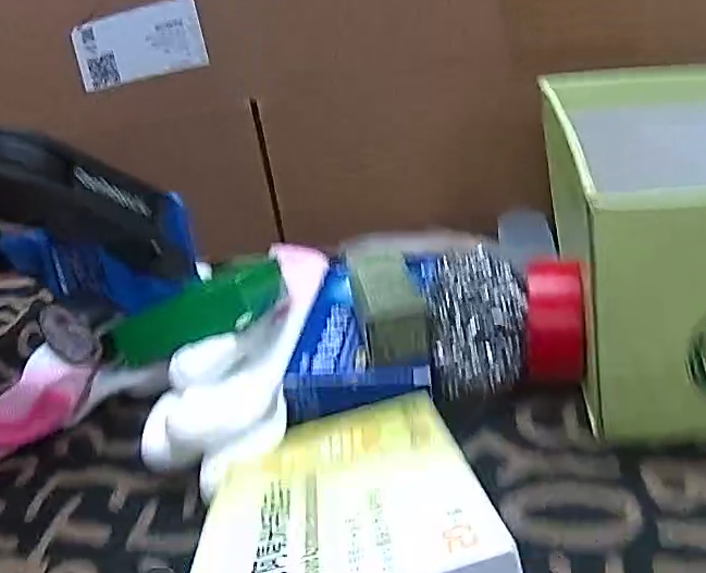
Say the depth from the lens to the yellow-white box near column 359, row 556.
123 mm

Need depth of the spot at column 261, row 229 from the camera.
474 mm

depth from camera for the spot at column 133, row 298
325 mm

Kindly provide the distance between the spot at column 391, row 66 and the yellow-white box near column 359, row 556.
339 mm

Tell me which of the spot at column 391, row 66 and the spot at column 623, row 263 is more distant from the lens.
The spot at column 391, row 66

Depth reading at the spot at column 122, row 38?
434 mm

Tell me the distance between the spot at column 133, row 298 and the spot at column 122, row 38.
187 mm

